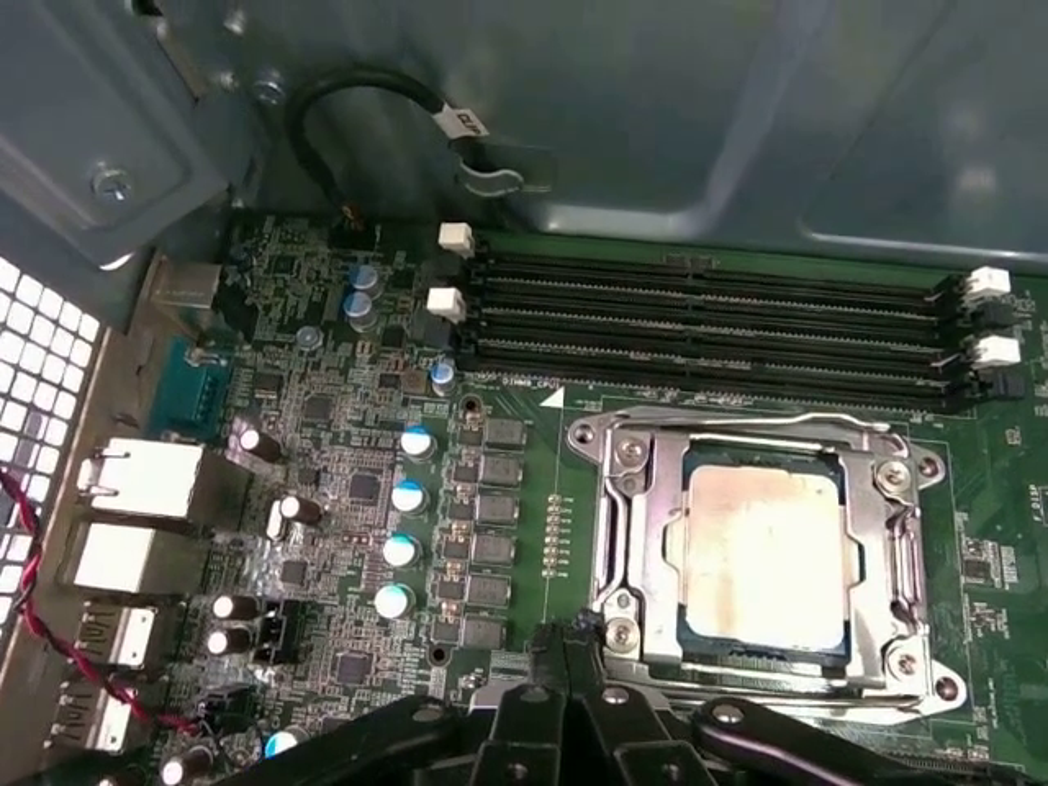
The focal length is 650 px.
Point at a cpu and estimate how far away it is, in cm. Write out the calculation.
Location: (768, 559)
Edges: (664, 555), (844, 560)
Span in the image = sqrt((844 - 664)^2 + (560 - 555)^2) = 180 px
Actual span: about 4.6 cm
Depth = focal length * actual span / span in the image = 650 * 4.6 / 180 = 16.6 cm
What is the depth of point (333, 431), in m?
0.184
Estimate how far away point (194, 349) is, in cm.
18.6
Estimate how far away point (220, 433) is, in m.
0.183
